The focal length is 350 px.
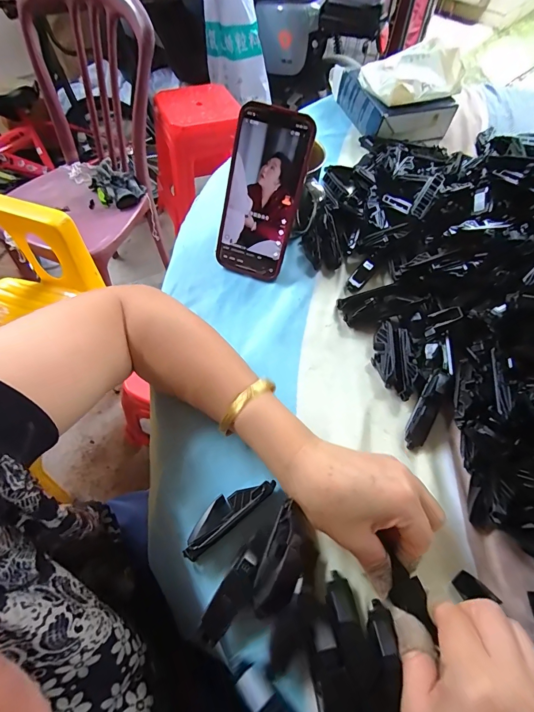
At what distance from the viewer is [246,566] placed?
0.249m

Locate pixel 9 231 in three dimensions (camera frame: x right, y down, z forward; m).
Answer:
(-0.622, -0.301, 0.857)

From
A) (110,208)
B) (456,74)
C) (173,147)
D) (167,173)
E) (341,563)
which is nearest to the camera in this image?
(341,563)

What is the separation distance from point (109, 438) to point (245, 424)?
102.8cm

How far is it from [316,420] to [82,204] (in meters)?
1.146

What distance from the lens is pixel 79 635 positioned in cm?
21.4

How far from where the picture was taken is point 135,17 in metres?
0.845

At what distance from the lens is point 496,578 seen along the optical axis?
264 mm

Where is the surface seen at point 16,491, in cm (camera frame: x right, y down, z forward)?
(-13.8, 7.5, 19.6)

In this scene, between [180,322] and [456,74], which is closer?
[180,322]

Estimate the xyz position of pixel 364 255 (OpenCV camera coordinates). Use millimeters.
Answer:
(118, -122, 430)

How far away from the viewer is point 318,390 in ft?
1.101

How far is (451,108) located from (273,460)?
0.638 meters

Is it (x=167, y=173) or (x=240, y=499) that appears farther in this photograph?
(x=167, y=173)

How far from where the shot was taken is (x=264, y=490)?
0.275 meters

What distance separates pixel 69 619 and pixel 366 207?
0.494 meters

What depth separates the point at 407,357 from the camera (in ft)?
1.147

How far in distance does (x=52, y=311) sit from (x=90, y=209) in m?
1.034

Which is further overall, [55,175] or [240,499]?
[55,175]

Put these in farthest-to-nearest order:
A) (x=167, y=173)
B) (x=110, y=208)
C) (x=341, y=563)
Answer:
(x=167, y=173) → (x=110, y=208) → (x=341, y=563)

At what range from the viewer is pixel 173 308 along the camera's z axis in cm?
30.3

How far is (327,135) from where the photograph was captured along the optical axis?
58.4cm

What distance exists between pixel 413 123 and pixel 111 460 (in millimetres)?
1137
